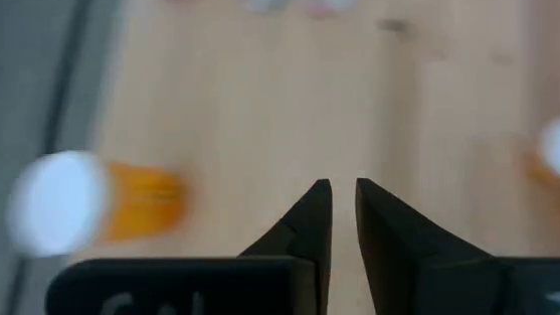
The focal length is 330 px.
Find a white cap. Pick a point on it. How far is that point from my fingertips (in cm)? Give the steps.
Where the fingertips would meet: pixel (342, 195), depth: about 11.0 cm
White cap: pixel (59, 195), depth: about 14.2 cm
Ahead = object depth - fingertip depth = 14.2 - 11.0 = 3.2 cm
Right of the fingertips: about -12.1 cm
Down from the fingertips: about 0.6 cm
Distance = sqrt(ahead^2 + right^2 + down^2) = sqrt(3.2^2 + (-12.1)^2 + 0.6^2) = 12.5 cm
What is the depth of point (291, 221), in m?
0.075
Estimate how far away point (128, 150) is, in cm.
21.8
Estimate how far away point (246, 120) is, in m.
0.201
